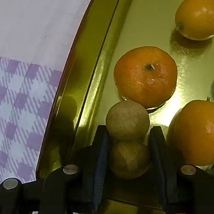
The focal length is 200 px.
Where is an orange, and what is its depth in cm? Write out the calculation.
Location: (145, 76)
Edge pixels: (117, 62), (175, 88)
Size in pixels = sqrt((175 - 117)^2 + (88 - 62)^2) = 64 px
True size ≈ 3.9 cm
Distance from the camera = focal length * true size / size in pixels = 200 * 3.9 / 64 = 12.2 cm
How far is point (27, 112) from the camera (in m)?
0.143
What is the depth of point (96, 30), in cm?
13.2
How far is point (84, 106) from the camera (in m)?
0.140
